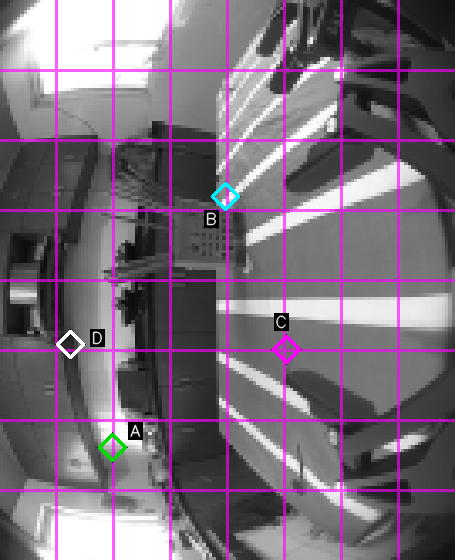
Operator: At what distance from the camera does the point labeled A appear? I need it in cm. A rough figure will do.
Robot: 148
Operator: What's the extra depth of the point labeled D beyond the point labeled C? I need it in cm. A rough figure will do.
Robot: 113
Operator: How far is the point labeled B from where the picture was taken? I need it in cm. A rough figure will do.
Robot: 53
